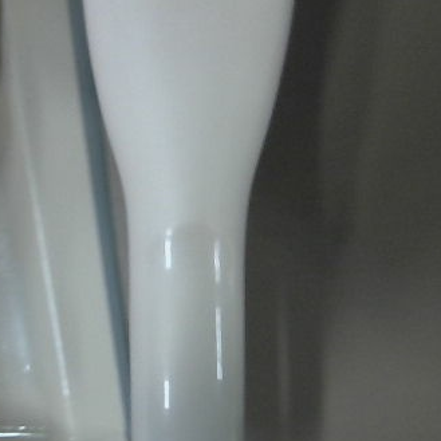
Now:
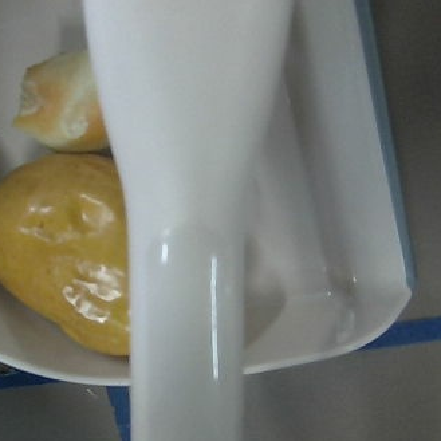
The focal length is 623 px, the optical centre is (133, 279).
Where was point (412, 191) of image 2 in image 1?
hidden
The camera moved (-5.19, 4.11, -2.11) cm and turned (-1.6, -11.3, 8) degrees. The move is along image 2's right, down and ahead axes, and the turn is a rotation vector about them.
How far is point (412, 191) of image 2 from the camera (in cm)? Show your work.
Match in image 1: hidden, so can't triangulate
Depth by eye ~ 21.5 cm
